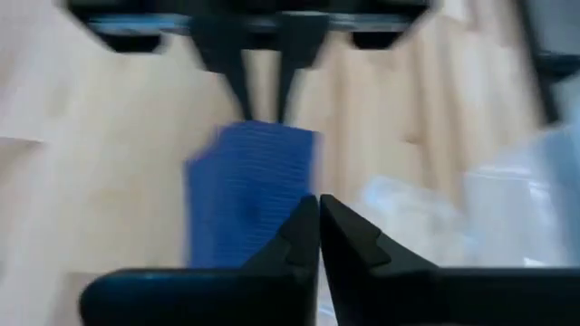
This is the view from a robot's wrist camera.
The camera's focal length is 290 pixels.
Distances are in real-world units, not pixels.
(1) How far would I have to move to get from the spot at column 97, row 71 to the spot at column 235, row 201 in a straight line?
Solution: 24.4 centimetres
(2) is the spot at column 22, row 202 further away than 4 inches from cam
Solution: Yes
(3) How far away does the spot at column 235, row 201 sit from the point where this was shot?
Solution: 13.4 centimetres
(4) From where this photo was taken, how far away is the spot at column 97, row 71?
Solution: 28.3 centimetres
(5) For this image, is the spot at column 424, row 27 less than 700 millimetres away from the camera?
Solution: Yes
